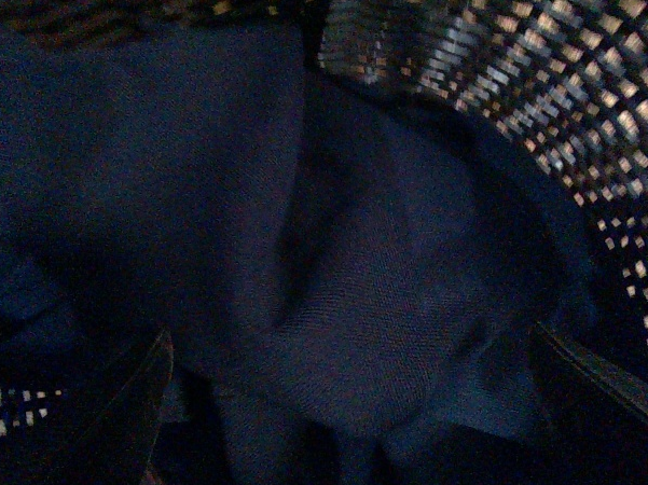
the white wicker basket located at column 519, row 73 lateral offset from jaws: right: 9.7 cm
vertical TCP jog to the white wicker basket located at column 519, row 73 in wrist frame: up: 3.6 cm
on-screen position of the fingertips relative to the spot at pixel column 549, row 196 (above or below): below
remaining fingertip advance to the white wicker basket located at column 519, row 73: 14.7 cm
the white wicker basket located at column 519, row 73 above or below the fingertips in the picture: above
